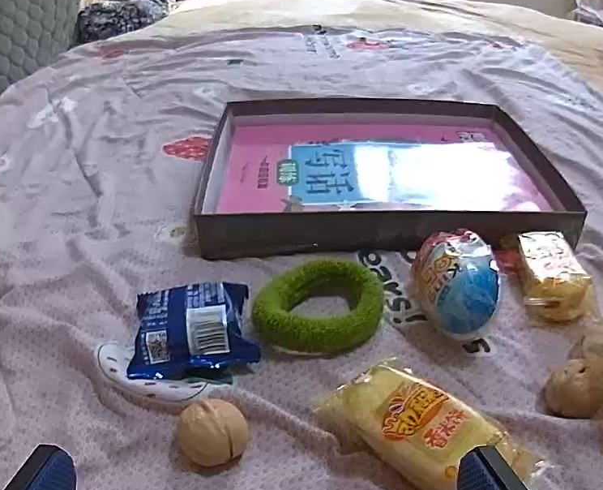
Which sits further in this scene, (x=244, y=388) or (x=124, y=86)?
(x=124, y=86)

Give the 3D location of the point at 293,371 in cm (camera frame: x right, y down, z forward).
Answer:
(-0.4, 6.7, 25.9)

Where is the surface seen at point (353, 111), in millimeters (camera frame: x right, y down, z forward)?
(58, -146, 533)

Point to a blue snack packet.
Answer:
[192, 333]

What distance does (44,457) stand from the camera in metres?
0.09

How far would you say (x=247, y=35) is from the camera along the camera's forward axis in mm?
879

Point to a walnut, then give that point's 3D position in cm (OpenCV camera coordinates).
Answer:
[211,433], at (-3.9, 8.2, 20.6)

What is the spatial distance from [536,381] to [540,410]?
2.0 cm

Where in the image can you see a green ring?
(318, 305)

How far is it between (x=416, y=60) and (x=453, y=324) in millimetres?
592

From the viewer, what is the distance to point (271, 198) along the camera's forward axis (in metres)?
0.41

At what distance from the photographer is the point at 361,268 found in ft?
1.02

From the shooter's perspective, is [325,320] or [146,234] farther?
[146,234]

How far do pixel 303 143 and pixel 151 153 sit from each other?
15.4cm

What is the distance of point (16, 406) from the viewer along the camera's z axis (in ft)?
0.75

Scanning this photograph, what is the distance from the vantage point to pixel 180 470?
0.21 m

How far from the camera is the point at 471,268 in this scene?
0.841 feet

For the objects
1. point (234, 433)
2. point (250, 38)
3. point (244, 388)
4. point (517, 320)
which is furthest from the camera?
point (250, 38)

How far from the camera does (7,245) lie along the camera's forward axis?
34.7 cm

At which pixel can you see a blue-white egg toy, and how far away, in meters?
[459,287], 0.254 meters

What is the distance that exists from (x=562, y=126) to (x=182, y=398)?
0.55m

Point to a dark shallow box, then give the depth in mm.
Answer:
[385, 234], 355 mm
